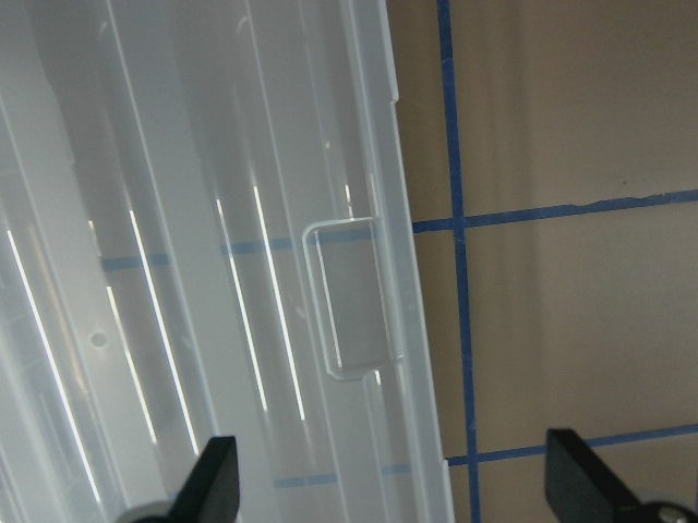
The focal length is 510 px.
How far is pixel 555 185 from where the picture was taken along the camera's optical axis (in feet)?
1.454

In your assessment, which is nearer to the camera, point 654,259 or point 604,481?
point 604,481

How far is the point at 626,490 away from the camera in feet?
0.367

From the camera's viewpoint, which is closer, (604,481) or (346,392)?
(604,481)

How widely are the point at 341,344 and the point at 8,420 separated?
283mm

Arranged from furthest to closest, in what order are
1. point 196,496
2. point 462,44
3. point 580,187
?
point 580,187 > point 462,44 > point 196,496

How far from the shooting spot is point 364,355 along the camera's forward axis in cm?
47.2

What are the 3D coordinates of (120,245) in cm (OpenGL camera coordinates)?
(-19.7, 1.4, -43.3)

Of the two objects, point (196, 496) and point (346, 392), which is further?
point (346, 392)

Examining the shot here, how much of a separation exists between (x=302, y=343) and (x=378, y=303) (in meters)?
0.079

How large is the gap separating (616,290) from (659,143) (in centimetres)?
13.5

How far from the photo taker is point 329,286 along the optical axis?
45.4 cm

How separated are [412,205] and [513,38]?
0.157 m

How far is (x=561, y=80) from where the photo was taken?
42.2 cm

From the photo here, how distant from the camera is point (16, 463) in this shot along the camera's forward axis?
0.420m

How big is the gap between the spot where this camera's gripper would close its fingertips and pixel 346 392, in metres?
0.327

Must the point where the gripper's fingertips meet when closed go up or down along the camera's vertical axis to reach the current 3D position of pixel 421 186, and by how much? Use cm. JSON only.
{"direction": "up", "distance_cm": 12.2}

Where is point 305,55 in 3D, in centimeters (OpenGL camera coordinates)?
(-3.6, 16.6, -40.7)

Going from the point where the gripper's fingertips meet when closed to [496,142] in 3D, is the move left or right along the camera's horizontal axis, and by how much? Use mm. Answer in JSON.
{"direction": "right", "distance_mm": 112}

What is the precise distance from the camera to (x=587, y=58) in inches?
16.49

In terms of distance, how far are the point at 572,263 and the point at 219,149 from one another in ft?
1.070

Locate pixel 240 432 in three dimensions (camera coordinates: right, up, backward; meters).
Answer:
(-0.106, -0.163, -0.483)

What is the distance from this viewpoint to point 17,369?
41.5 centimetres

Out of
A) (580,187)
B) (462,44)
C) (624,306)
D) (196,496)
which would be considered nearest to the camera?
(196,496)

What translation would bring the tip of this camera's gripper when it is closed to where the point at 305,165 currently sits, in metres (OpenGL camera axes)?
(-0.050, 0.139, -0.268)

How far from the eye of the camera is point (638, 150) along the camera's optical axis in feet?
1.442

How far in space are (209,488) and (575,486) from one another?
8.9cm
